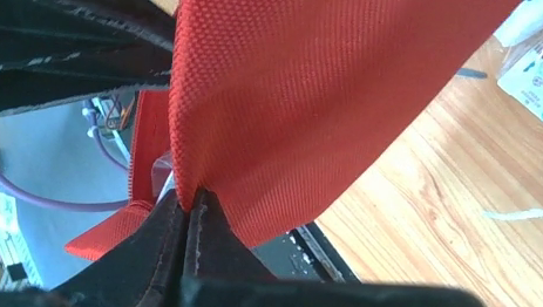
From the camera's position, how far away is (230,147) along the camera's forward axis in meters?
0.126

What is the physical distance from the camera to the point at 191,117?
0.107 meters

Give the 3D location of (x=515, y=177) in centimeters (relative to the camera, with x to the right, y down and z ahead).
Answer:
(12.8, 1.3, 28.6)

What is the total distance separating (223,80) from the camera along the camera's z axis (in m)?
0.108

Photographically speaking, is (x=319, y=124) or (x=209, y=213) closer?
(x=209, y=213)

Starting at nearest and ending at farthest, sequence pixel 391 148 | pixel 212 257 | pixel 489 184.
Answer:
pixel 212 257 → pixel 489 184 → pixel 391 148

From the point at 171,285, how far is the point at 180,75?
0.136 ft

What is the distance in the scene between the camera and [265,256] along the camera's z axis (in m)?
0.418

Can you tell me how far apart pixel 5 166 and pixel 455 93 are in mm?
750

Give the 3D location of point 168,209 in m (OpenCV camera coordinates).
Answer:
(-0.025, 0.014, 0.121)

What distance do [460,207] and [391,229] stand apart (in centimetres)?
4.8

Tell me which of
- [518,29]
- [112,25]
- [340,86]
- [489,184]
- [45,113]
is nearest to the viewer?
[112,25]

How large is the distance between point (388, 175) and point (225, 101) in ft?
0.784

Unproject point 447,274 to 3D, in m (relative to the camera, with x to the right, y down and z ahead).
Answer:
(0.104, 0.073, 0.319)

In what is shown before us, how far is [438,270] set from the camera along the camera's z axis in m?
0.322

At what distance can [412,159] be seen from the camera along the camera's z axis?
0.324 metres

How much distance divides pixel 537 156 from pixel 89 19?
0.797ft

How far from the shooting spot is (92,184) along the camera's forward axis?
601 millimetres

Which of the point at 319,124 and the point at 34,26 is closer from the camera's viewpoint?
the point at 34,26

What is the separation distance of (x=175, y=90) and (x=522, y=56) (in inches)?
8.95

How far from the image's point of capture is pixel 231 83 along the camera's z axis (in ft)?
0.362

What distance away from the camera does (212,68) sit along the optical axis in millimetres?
104

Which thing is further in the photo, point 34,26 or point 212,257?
point 34,26
